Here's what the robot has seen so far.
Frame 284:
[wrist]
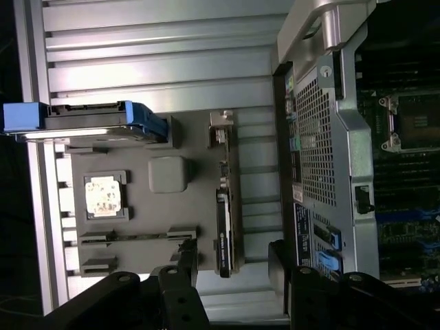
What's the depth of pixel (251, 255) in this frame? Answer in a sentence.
In this image, the depth of pixel (251, 255) is roughly 359 millimetres.
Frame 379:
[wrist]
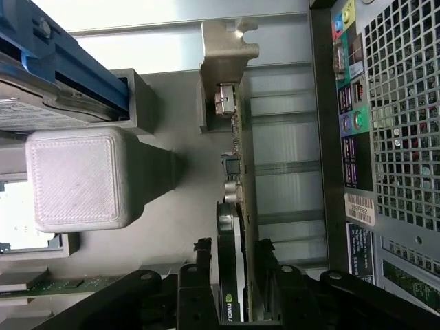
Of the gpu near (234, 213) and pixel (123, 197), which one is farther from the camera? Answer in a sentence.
Between pixel (123, 197) and the gpu near (234, 213), the greater distance from the camera belongs to the gpu near (234, 213).
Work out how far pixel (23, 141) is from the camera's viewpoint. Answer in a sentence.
From the viewpoint of this photo, pixel (23, 141) is 202 millimetres away.
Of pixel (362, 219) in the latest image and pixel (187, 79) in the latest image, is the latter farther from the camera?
Yes
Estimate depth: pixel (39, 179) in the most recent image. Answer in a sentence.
Relative to the camera, pixel (39, 179) in the most recent image sits at a depth of 72 millimetres.
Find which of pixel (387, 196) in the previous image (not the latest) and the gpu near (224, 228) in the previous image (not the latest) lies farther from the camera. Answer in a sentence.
Of the pair pixel (387, 196) in the previous image (not the latest) and the gpu near (224, 228) in the previous image (not the latest), the one farther out is pixel (387, 196) in the previous image (not the latest).
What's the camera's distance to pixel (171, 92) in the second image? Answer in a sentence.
Measured from the camera, pixel (171, 92) in the second image is 213 millimetres away.
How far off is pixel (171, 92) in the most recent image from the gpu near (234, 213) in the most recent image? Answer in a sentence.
The distance from the gpu near (234, 213) in the most recent image to pixel (171, 92) in the most recent image is 119 millimetres.
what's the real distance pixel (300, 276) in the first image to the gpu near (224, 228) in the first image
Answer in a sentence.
distance from pixel (300, 276) in the first image to the gpu near (224, 228) in the first image is roughly 179 millimetres
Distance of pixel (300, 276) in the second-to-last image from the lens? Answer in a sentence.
The camera depth at pixel (300, 276) in the second-to-last image is 101 millimetres.
